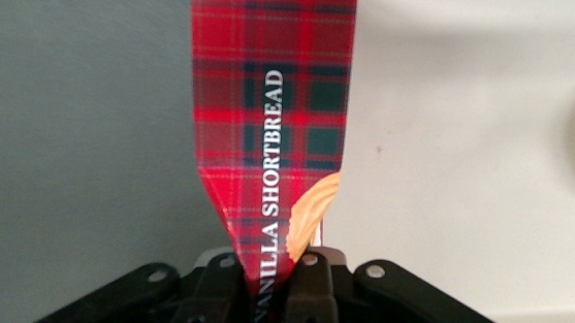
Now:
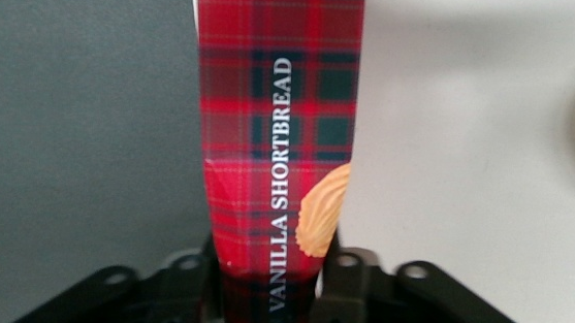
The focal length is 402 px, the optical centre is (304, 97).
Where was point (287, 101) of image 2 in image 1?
moved
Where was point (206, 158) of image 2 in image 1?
moved
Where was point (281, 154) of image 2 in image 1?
moved
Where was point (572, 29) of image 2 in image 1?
[570, 54]
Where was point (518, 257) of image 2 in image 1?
[520, 246]
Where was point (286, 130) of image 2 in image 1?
moved
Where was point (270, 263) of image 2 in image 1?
moved
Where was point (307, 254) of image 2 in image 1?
moved
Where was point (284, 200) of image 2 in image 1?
moved
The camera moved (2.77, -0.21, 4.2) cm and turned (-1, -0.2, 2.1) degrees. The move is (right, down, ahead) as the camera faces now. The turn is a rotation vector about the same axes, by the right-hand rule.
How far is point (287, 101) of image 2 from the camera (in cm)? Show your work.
In image 1: it moved, so can't triangulate
Estimated depth ≈ 9.9 cm
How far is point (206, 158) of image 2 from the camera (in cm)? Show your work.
In image 1: it moved, so can't triangulate
Estimated depth ≈ 10.3 cm
